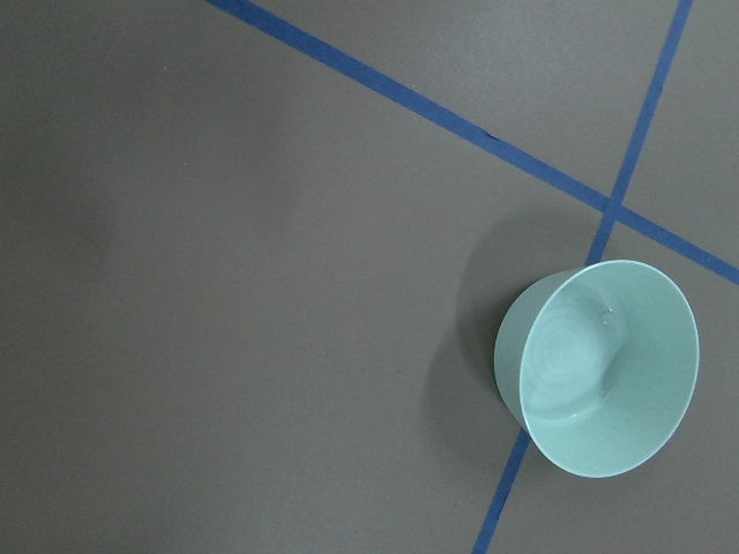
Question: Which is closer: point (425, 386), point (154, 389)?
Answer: point (154, 389)

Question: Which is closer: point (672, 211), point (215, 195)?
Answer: point (215, 195)

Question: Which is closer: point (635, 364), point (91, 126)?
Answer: point (91, 126)

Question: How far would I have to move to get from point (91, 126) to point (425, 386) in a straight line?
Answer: about 0.214 m

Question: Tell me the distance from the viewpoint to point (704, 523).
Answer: about 0.382 m

